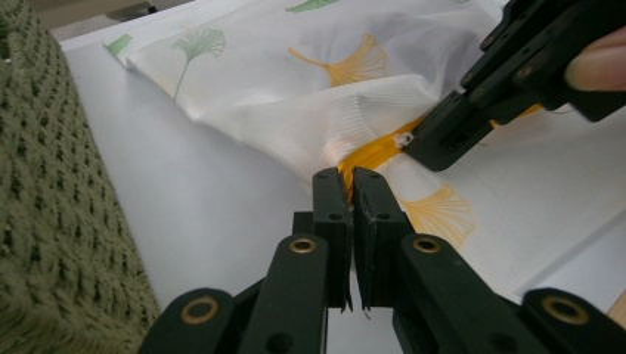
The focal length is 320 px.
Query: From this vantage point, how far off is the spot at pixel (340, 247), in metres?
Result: 0.080 metres
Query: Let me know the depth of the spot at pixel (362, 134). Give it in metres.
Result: 0.158 metres
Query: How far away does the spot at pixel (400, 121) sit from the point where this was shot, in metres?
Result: 0.170 metres
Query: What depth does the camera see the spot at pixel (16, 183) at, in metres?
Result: 0.103 metres
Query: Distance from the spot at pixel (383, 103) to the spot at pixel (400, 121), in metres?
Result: 0.014 metres
